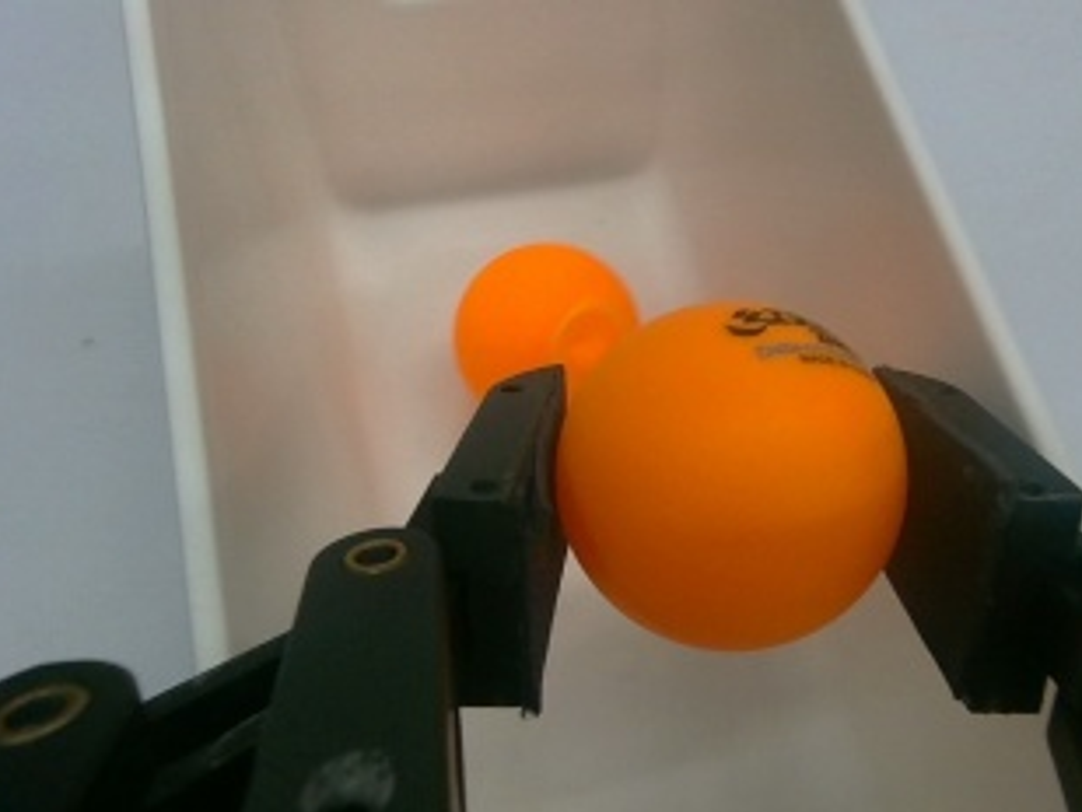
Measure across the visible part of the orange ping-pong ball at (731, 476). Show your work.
True size ≈ 4.0 cm
Edge pixels: (562, 476), (908, 476)
Size in the image = 908 - 562 = 346 px
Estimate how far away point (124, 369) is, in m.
0.177
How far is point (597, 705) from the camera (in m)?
0.164
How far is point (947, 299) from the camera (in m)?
0.101
